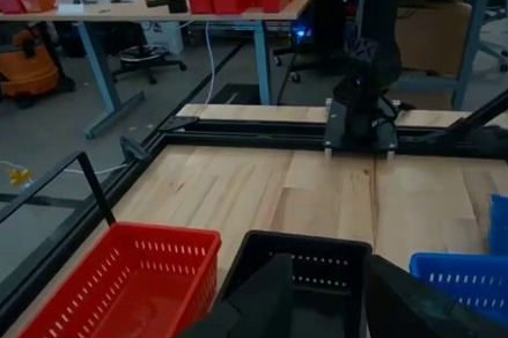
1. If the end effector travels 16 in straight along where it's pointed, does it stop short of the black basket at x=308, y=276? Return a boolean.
false
